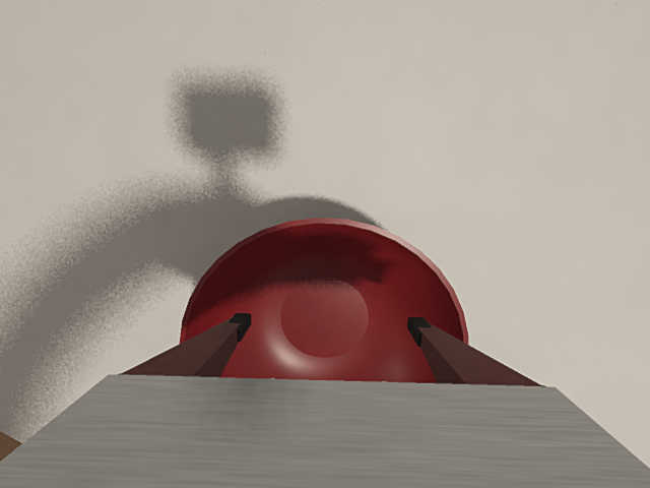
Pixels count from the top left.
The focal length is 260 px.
**Kindly provide the distance between the surface at [534, 25] and the bowl located at [326, 303]. Answer in a sentence.**
The Euclidean distance from the surface at [534, 25] to the bowl located at [326, 303] measures 241 mm.

**Say the depth of the bowl located at [326, 303]. Answer in a sentence.**
The bowl located at [326, 303] has a depth from the camera of 211 mm.

**Can you measure the surface at [634, 303] to the surface at [180, 202]? Answer in a sentence.**
The surface at [634, 303] and the surface at [180, 202] are 376 mm apart.

**Not the pixel distance, the real one: how far is the surface at [123, 259] from the surface at [11, 40]? Answer in a sentence.**
In the real scene, the surface at [123, 259] and the surface at [11, 40] are separated by 163 mm, point to point.

